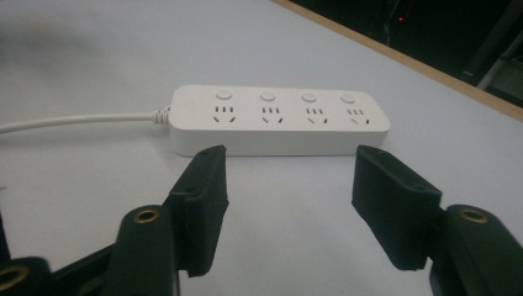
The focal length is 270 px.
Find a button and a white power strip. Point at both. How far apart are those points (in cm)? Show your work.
Button: pixel (223, 95), depth ≈ 24.6 cm
White power strip: pixel (265, 121), depth ≈ 22.7 cm
Offset in the image plane ≈ 4.6 cm
Depth offset = 24.6 - 22.7 = 1.9 cm
Straight-line distance = √(offset in the image plane² + depth offset²) = √(4.6² + 1.9²) = 5.0 cm
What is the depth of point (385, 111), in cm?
32.0
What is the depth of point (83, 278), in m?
0.061
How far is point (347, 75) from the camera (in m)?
0.371
